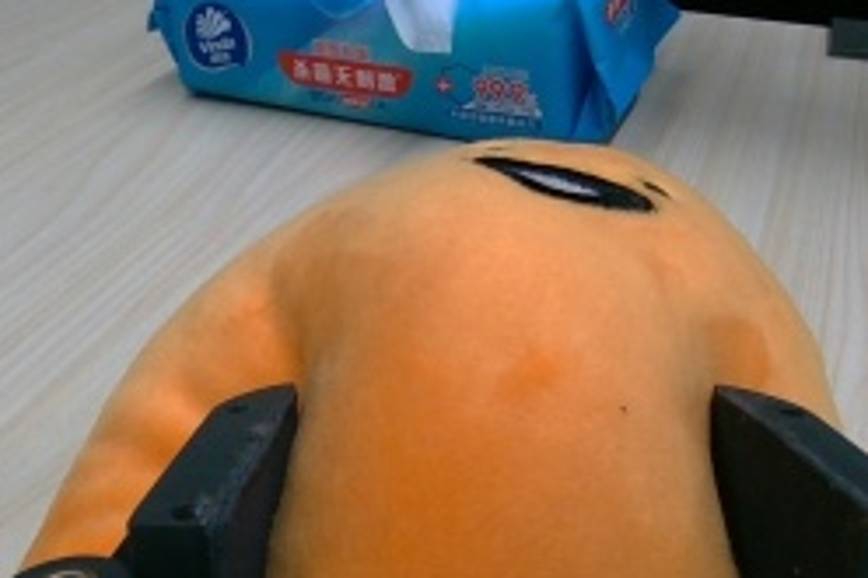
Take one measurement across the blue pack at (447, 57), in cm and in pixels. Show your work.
True span ≈ 20.8 cm
Endpoints: (173, 57), (652, 57)
Apparent span = 652 - 173 = 479 px
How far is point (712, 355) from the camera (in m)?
0.11
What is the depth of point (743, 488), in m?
0.09
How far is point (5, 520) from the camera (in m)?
0.19
